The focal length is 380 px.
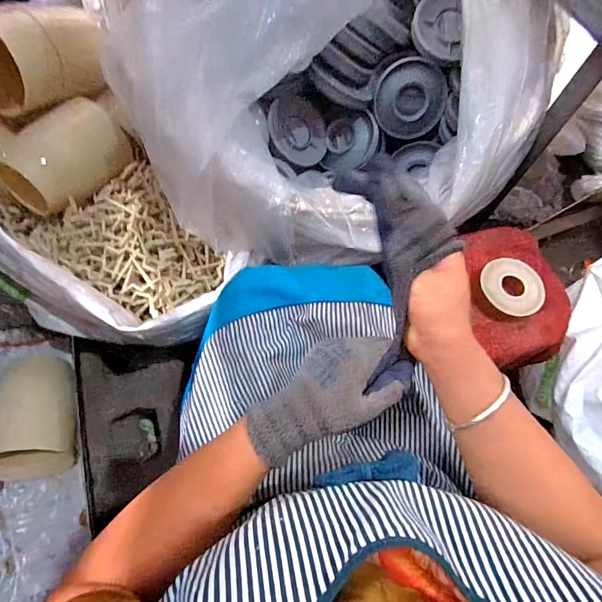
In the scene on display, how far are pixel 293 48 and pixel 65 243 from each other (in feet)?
1.57

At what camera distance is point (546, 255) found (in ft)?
3.64

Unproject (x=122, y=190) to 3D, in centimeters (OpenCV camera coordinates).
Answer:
(-32.9, -20.4, 70.0)

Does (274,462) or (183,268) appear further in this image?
(183,268)

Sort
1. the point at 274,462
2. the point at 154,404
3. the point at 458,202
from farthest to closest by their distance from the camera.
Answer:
the point at 154,404
the point at 458,202
the point at 274,462

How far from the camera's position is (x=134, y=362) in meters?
0.79

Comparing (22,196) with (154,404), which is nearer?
(22,196)

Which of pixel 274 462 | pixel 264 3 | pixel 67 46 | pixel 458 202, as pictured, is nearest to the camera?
pixel 274 462

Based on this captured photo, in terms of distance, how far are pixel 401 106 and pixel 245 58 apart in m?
0.39

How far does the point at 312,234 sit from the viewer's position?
1.845ft

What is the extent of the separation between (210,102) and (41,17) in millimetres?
368

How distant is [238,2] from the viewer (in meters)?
0.47

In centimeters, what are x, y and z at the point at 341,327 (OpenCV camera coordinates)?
(5.1, 3.3, 48.2)

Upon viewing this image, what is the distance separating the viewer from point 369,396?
32.0 cm

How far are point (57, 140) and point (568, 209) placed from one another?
4.157 ft

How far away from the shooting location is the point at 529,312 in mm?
593

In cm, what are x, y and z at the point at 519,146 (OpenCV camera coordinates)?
(33.4, -23.6, 58.1)

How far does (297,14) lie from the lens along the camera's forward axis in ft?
1.62

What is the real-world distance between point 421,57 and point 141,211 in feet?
1.91

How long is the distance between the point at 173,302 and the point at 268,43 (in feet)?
1.30

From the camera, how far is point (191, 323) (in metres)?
0.57

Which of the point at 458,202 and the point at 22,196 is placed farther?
the point at 22,196

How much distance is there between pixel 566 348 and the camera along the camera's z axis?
61.9 centimetres
